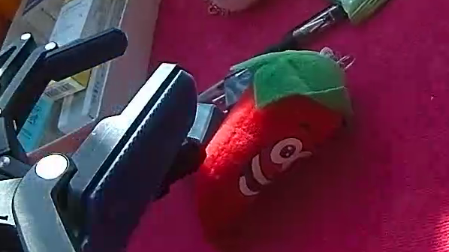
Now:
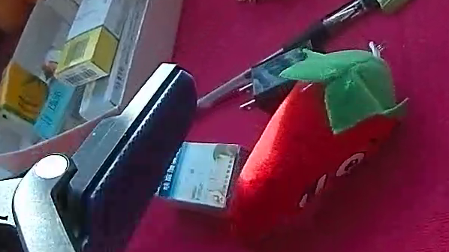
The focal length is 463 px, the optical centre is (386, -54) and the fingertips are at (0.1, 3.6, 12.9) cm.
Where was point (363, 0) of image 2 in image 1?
[332, 11]
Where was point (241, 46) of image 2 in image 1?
[214, 59]
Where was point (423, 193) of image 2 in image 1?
[392, 198]
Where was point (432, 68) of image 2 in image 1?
[400, 77]
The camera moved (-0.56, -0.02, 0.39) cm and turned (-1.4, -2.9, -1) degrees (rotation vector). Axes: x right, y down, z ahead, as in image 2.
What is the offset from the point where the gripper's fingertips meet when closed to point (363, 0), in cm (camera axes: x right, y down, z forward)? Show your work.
Match in image 1: (332, 11)
Lens distortion: small
Corrected for the turn = (332, 11) rotated by (1.4, 2.9, 1) degrees = (355, -2)
Parallax in x = 355 - 363 = -8 px, too small to triangulate
Depth by eye ≈ 27.6 cm
Right of the camera = (x - centre x) × depth / focal length = (363 - 386) × 27.6 / 463 = -1.4 cm
Down from the camera = (y - centre y) × depth / focal length = (0 - (-54)) × 27.6 / 463 = 3.2 cm
From the fingertips = (right, down, depth) - fingertips = (-1.4, 3.2, 27.6) - (0.1, 3.6, 12.9) = (-1.5, -0.4, 14.7) cm
Between the fingers? no
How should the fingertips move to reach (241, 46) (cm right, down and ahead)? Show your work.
Match in image 1: (214, 59)
Lens distortion: too large to triangulate
Depth by eye ≈ 30.7 cm
Right of the camera ≈ -10.1 cm
Down from the camera ≈ 7.1 cm
From the fingertips = (right, down, depth) - fingertips = (-10.1, 7.1, 30.7) - (0.1, 3.6, 12.9) = (-10.2, 3.5, 17.8) cm
Between the fingers? no
